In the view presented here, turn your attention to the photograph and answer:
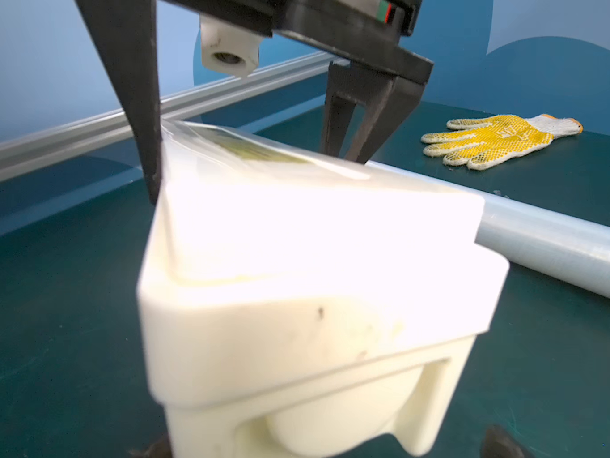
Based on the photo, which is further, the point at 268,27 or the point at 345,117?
the point at 345,117

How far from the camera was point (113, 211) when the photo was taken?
1.321 feet

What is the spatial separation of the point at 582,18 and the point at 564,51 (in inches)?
1.55

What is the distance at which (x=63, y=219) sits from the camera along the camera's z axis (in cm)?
40.5

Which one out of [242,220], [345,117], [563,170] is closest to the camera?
[242,220]

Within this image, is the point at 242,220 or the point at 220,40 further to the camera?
the point at 220,40

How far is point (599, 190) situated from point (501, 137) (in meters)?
0.129

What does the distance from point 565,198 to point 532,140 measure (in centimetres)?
11.0

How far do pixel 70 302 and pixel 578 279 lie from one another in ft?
1.436

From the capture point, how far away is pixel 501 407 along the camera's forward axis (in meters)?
0.169

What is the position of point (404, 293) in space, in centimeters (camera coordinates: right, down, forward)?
(2.0, 1.2, 5.8)

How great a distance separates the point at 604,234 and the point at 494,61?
0.436 meters

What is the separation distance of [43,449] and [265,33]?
0.259 metres

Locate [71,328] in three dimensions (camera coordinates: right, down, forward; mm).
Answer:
(-195, 79, 265)

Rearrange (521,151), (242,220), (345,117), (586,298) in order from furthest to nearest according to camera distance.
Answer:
(521,151) → (586,298) → (345,117) → (242,220)

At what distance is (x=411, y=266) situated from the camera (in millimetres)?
58

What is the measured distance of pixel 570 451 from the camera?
147 millimetres

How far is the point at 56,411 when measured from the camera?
0.211 metres

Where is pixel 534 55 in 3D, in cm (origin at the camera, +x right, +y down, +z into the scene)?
(37.9, -26.6, 48.4)

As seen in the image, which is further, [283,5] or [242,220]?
[283,5]

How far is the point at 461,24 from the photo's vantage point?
55.7 cm

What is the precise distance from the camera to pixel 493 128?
41.2cm

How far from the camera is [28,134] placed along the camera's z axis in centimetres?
40.6
